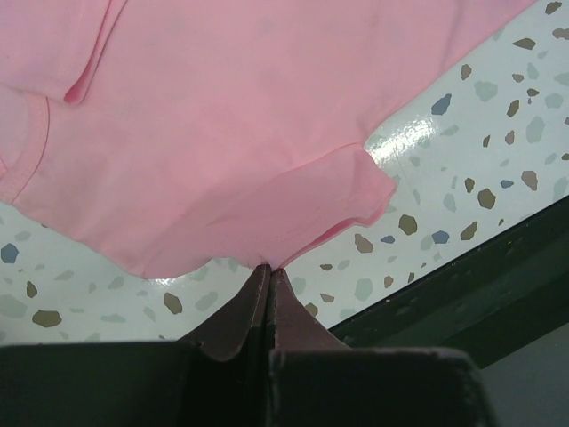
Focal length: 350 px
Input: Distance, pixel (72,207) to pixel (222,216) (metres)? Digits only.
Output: 0.110
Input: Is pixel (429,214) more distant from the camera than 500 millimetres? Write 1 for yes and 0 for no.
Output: 0
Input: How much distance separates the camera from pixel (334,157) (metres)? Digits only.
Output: 0.262
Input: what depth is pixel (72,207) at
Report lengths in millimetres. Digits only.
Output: 253
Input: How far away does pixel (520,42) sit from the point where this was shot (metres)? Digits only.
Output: 0.261
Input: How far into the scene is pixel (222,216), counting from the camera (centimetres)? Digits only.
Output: 26.1
